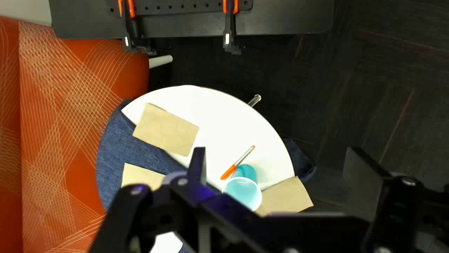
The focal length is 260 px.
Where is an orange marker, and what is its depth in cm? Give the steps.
Location: (231, 169)
Opposite edges: (221, 179), (254, 146)
Size in the image = √((254 − 221)² + (179 − 146)²) = 47 px
True size ≈ 13.7 cm
Depth = focal length × true size ÷ size in the image = 260 × 13.7 ÷ 47 = 75.8 cm
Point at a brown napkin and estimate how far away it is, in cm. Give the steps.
Location: (162, 129)
Opposite edges: (140, 119), (193, 142)
Size in the image = √((193 − 140)² + (142 − 119)²) = 58 px
True size ≈ 16.0 cm
Depth = focal length × true size ÷ size in the image = 260 × 16.0 ÷ 58 = 71.7 cm
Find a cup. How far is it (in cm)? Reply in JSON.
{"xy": [242, 188], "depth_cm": 73.3}
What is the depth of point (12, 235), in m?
1.197
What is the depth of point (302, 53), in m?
1.390
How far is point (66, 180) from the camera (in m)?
1.147
